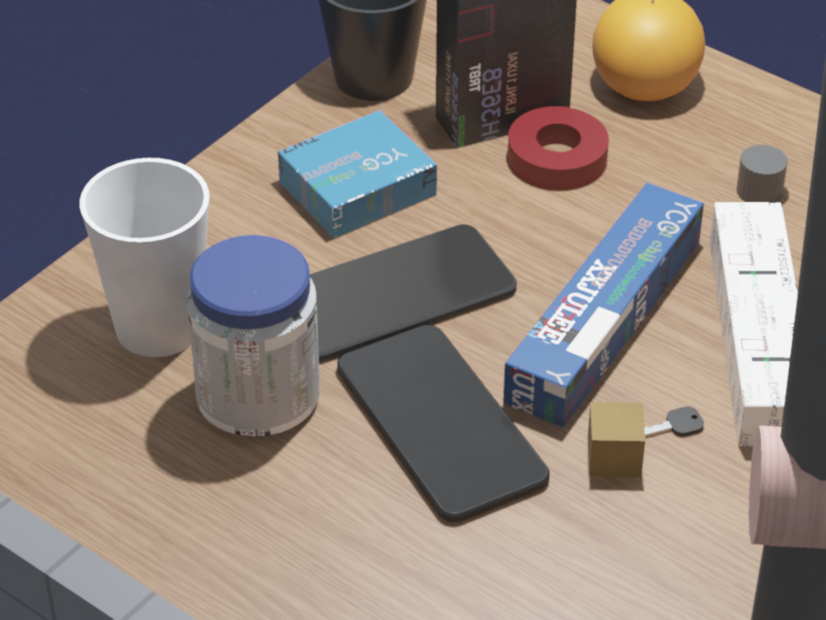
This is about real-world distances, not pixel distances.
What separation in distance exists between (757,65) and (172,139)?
0.812 metres

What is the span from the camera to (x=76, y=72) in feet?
9.821

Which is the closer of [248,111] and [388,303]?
[388,303]

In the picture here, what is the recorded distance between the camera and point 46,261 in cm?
270.9

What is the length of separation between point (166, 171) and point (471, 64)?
25.2 centimetres

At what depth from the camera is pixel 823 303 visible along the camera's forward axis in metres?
0.988

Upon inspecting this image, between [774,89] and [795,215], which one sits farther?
[774,89]

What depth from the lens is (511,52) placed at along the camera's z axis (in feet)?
4.983

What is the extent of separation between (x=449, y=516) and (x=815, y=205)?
15.55 inches

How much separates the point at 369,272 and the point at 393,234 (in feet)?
0.167

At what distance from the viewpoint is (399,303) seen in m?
1.429

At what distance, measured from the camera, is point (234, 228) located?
1495 millimetres

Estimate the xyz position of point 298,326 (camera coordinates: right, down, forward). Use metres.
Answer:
(-0.069, 0.010, 1.298)

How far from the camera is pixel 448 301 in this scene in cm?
143.0

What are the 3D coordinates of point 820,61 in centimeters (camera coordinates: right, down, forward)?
(56.4, -34.3, 301.1)

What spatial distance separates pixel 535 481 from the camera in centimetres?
131.4

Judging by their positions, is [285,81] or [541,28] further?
[285,81]
